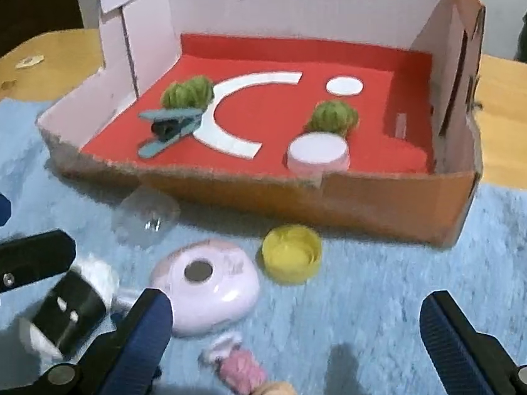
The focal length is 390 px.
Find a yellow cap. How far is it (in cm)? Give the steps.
Location: (291, 249)
Endpoints: (262, 254), (321, 254)
Size in pixels = 321 - 262 = 59 px
Real size ≈ 3.0 cm
Distance from the camera = focal length * real size / size in pixels = 390 * 3.0 / 59 = 19.8 cm
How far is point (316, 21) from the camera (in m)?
0.34
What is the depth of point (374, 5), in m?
0.32
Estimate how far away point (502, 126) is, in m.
0.31
